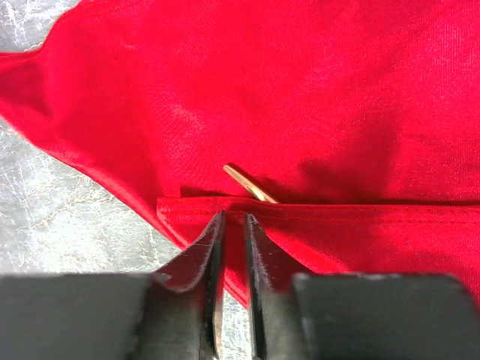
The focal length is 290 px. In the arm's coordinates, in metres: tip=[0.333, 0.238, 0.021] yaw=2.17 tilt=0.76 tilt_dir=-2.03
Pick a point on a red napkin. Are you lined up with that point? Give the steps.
Red napkin: at (343, 103)
Going straight down, the gripper lands at: (234, 221)
Offset right in the image ≈ 0.048 m
Offset up in the image ≈ 0.058 m
Image right, in the arm's axes = (cos(yaw), sin(yaw)) = (cos(2.17), sin(2.17)) = (-0.564, 0.826)
Image up, in the arm's axes = (-sin(yaw), cos(yaw)) = (-0.826, -0.564)
Move = offset right · image right + offset up · image up = 0.048 · (-0.564, 0.826) + 0.058 · (-0.826, -0.564) = (-0.075, 0.007) m
Goal = tip + move = (0.333, 0.238) + (-0.075, 0.007) = (0.258, 0.245) m
Length of the move = √((-0.075)² + 0.007²) = 0.075 m
Lined up (within 0.02 m)? 0.075 ≥ 0.02, so no
